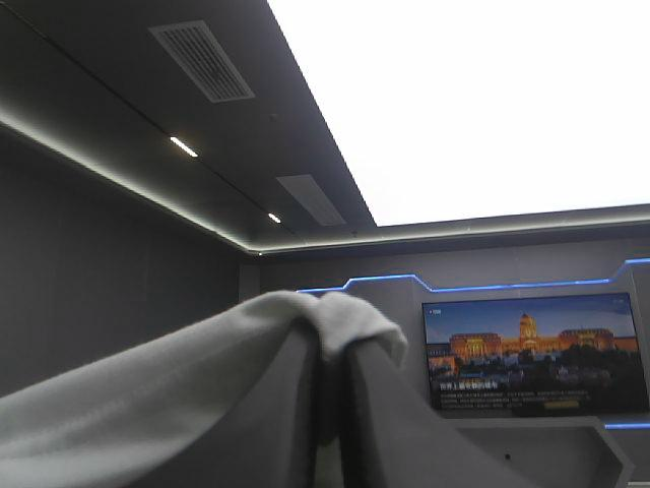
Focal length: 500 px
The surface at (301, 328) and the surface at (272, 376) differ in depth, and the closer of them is the surface at (272, 376).
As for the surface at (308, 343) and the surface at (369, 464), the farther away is the surface at (308, 343).
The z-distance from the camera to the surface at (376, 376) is 9.0 cm.
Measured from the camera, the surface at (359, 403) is 8.3 cm away.
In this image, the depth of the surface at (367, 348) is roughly 10.1 cm.
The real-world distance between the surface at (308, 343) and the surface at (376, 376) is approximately 1.8 cm.
